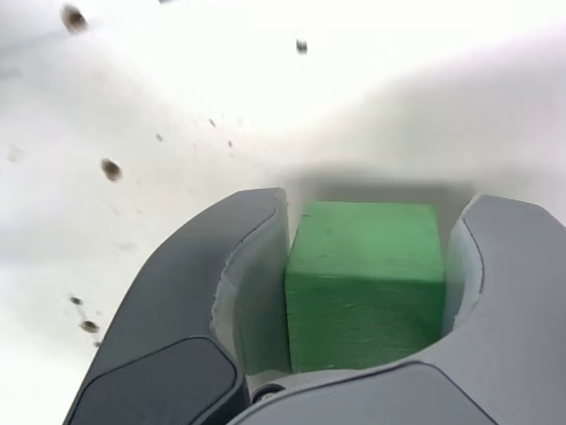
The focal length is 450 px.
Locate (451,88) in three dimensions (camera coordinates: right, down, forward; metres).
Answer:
(0.063, -0.046, 0.170)

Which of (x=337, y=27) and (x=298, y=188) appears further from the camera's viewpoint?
(x=298, y=188)

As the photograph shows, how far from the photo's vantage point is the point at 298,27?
172 millimetres

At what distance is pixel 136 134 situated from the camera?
20.9cm

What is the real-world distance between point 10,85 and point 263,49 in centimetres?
12.3

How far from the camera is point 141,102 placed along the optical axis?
0.659 ft

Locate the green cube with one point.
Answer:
(365, 285)

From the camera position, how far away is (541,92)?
0.537 ft

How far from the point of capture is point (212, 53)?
0.603 feet

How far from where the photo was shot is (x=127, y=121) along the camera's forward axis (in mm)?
207

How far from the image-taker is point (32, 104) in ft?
0.70

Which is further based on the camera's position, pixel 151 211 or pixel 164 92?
pixel 151 211

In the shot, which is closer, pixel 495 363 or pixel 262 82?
pixel 495 363

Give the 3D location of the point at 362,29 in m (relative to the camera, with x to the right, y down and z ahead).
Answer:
(0.029, -0.067, 0.167)

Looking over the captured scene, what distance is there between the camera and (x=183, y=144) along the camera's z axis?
20.6 centimetres

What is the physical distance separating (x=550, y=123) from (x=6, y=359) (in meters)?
0.37

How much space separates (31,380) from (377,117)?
314 millimetres
